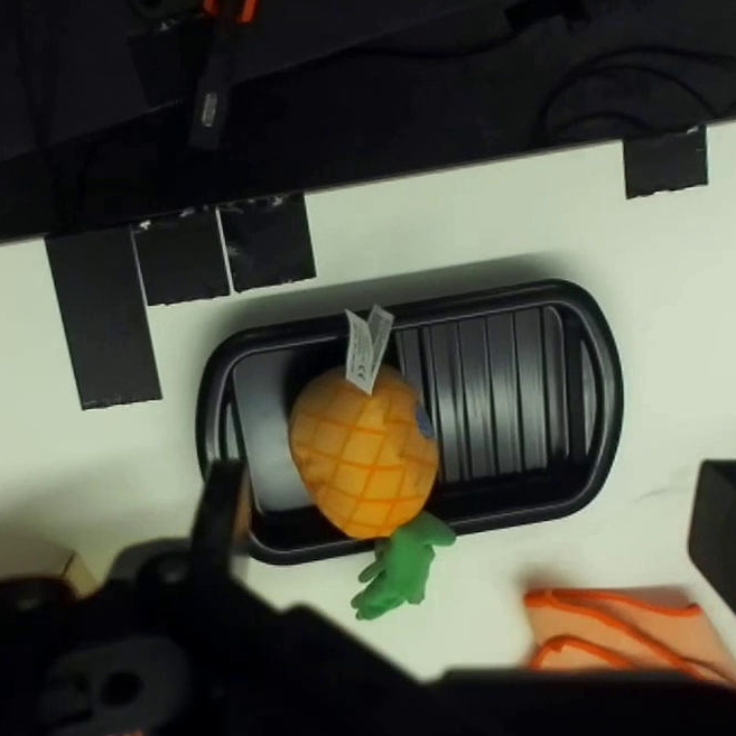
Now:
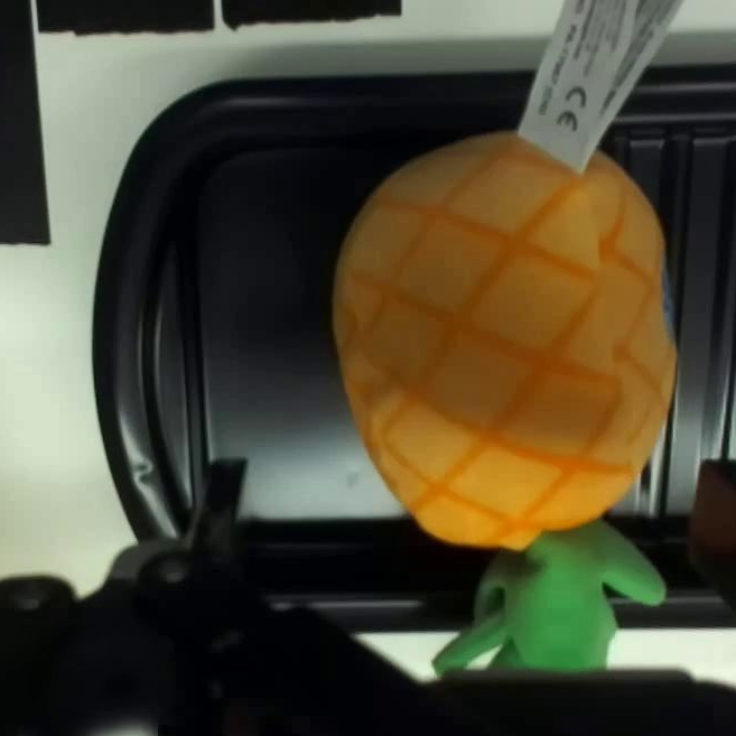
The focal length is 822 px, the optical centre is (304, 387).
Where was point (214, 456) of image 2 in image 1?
[255, 485]
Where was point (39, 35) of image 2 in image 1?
[148, 307]
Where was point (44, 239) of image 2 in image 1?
[159, 397]
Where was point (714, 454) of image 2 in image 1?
[491, 450]
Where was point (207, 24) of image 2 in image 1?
[227, 293]
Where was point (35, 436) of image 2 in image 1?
[164, 488]
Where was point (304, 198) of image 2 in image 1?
[282, 362]
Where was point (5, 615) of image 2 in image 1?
on the gripper
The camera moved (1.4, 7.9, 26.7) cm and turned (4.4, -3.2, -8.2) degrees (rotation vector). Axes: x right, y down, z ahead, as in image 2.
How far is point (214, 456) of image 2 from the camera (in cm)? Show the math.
In image 1: (255, 485)
Lens distortion: small
Corrected for the turn = (255, 485) rotated by (-4.4, 3.2, 8.2) degrees = (282, 544)
Shift in y = 544 - 456 = 88 px
Pixels from centre = 544 - 387 = 157 px
Depth = (focal length * move down - pixels from centre * move ahead) / shift = (822 * 7.9 - 157 * 26.7) / 88 = (6493.8 - 4191.9) / 88 = 2301.9 / 88 = 26.2 cm
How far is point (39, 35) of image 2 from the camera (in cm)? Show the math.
In image 1: (148, 307)
Lens distortion: small
Corrected for the turn = (148, 307) rotated by (-4.4, 3.2, 8.2) degrees = (204, 353)
Shift in y = 353 - 35 = 318 px
Pixels from centre = 353 - 387 = -34 px
Depth = (focal length * move down - pixels from centre * move ahead) / shift = (822 * 7.9 - (-34) * 26.7) / 318 = (6493.8 - (-907.8)) / 318 = 7401.6 / 318 = 23.3 cm
